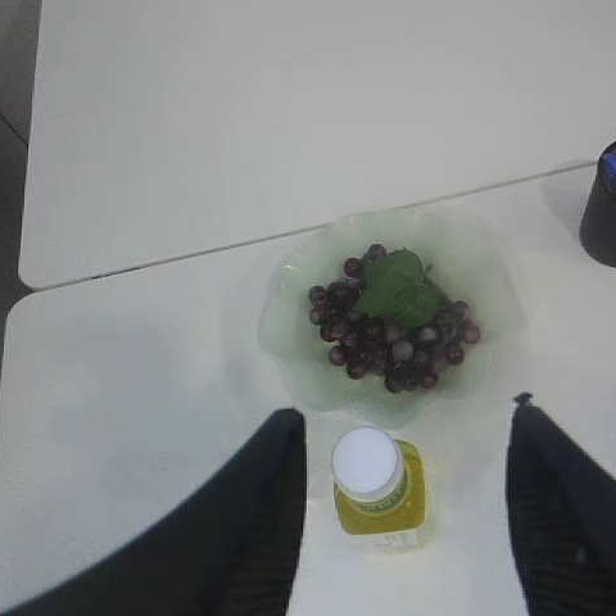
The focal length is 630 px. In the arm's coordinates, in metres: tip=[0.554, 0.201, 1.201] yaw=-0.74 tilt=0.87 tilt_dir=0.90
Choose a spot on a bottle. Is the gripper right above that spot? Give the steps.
Bottle: at (381, 494)
Where the gripper would land: (439, 592)
Error right in the picture ≈ -0.029 m
Error up in the picture ≈ 0.037 m
Picture right, in the arm's axes = (cos(yaw), sin(yaw)) = (cos(-0.74), sin(-0.74)) = (0.738, -0.674)
Picture up, in the arm's axes = (-sin(yaw), cos(yaw)) = (0.674, 0.738)
Move = error right × picture right + error up × picture up = -0.029 × (0.738, -0.674) + 0.037 × (0.674, 0.738) = (0.004, 0.047) m
Target = tip + move = (0.554, 0.201) + (0.004, 0.047) = (0.558, 0.248) m
Distance to move = √(0.004² + 0.047²) = 0.047 m
Lined up (within 0.02 m)? 0.047 ≥ 0.02, so no
